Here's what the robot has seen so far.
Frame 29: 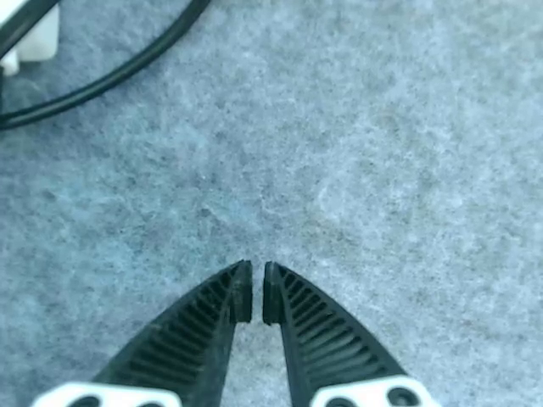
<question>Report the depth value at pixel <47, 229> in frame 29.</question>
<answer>125 mm</answer>
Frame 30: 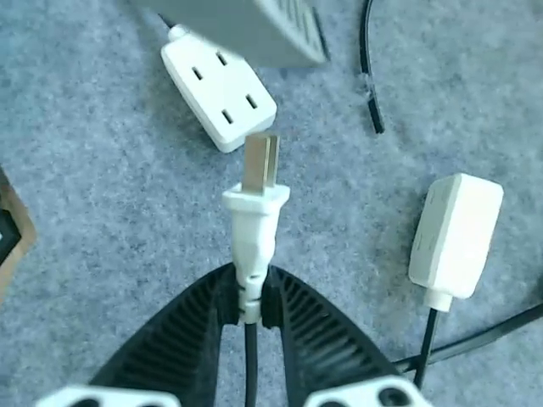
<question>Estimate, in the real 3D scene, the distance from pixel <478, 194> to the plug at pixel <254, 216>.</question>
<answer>99 mm</answer>
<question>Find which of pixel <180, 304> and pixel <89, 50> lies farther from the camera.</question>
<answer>pixel <89, 50></answer>
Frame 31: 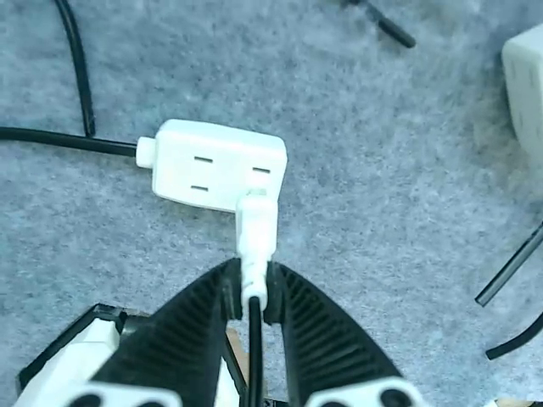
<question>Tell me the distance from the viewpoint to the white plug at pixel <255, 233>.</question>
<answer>130 mm</answer>
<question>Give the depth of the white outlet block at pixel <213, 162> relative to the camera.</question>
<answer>142 mm</answer>
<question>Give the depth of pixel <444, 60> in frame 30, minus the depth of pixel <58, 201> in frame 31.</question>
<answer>27 mm</answer>
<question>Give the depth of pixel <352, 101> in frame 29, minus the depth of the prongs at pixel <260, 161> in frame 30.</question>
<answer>29 mm</answer>
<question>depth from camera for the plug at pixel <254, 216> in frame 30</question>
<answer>111 mm</answer>
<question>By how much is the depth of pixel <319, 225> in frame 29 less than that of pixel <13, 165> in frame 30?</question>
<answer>28 mm</answer>
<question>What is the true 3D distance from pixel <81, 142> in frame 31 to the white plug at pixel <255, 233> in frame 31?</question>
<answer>83 mm</answer>
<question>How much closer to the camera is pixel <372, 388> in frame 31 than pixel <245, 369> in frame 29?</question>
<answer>54 mm</answer>
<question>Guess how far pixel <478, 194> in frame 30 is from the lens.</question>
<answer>155 mm</answer>
